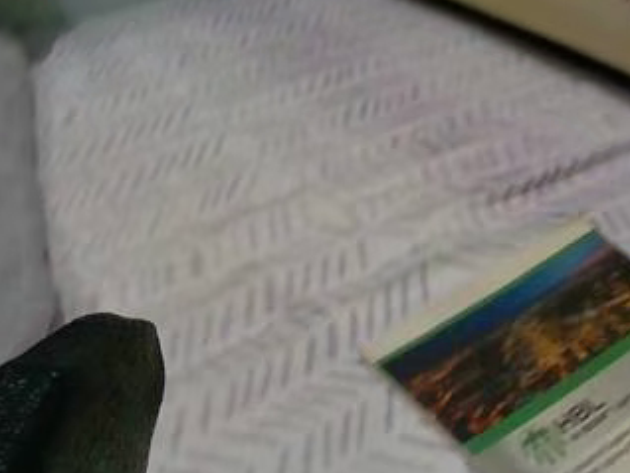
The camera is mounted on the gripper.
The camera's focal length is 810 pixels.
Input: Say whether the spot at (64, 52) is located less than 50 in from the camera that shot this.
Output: yes
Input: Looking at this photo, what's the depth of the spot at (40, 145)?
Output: 29.5 in
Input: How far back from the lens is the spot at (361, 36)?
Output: 33.7 in
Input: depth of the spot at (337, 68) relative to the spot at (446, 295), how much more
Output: 10.9 in
